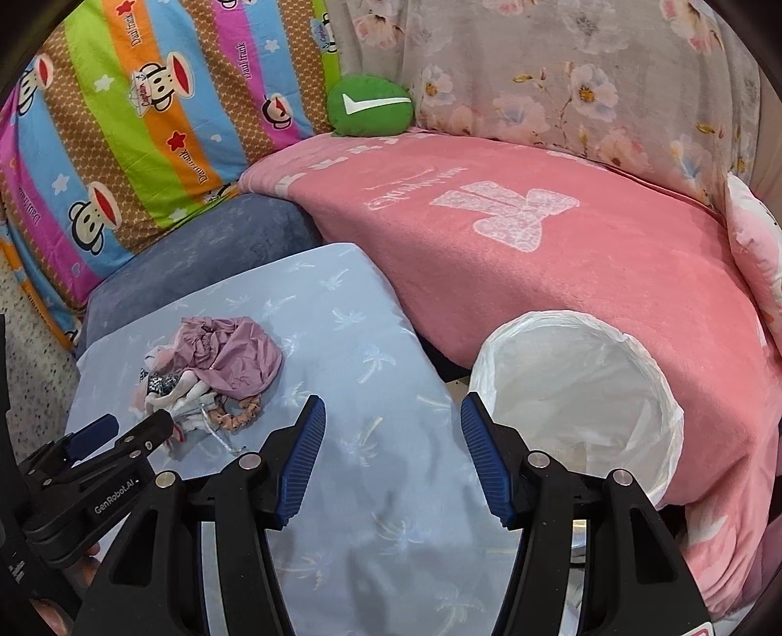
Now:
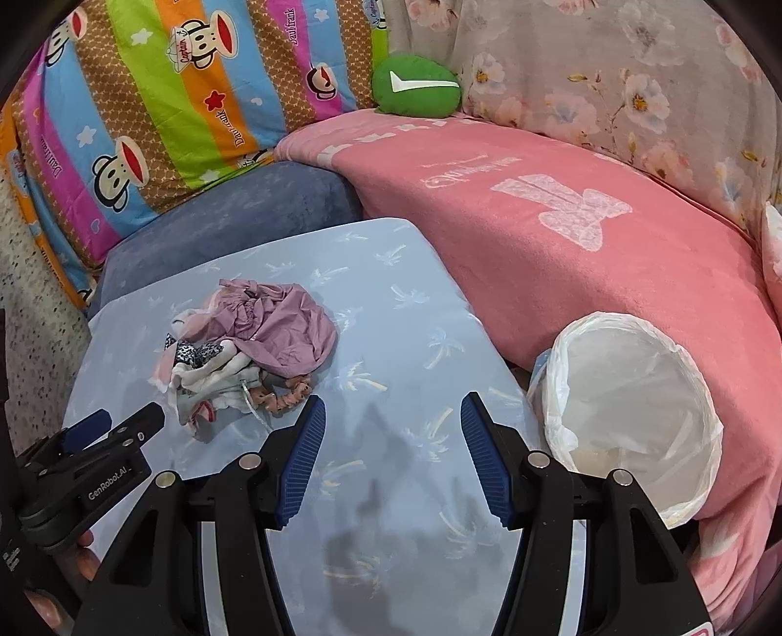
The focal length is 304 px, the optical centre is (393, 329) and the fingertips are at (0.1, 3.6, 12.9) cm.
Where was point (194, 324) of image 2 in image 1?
[162, 358]
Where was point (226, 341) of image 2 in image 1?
[188, 371]
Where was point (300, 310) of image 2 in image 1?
[249, 339]
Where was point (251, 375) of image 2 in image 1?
[208, 400]
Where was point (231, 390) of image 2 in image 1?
[194, 413]
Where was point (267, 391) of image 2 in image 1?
[224, 412]
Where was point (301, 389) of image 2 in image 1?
[251, 409]
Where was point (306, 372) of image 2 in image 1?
[254, 393]
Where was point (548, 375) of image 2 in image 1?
[472, 380]
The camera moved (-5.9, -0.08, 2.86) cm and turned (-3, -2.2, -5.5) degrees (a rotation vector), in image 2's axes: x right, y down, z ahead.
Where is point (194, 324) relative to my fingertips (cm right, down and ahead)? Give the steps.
In image 1: (162, 358)
Lens distortion: too large to triangulate
Estimated depth ~ 26.0 cm
Right of the camera ~ -20.2 cm
Down from the camera ~ -0.5 cm
Offset = (right, down, depth) - fingertips = (-20.2, -0.5, 26.0) - (0.1, 3.6, 12.9) = (-20.3, -4.1, 13.1) cm
Between the fingers? no
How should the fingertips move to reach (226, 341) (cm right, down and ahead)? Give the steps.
In image 1: (188, 371)
Lens distortion: too large to triangulate
Estimated depth ~ 25.5 cm
Right of the camera ~ -15.7 cm
Down from the camera ~ 1.1 cm
Offset = (right, down, depth) - fingertips = (-15.7, 1.1, 25.5) - (0.1, 3.6, 12.9) = (-15.8, -2.5, 12.6) cm
Between the fingers? no
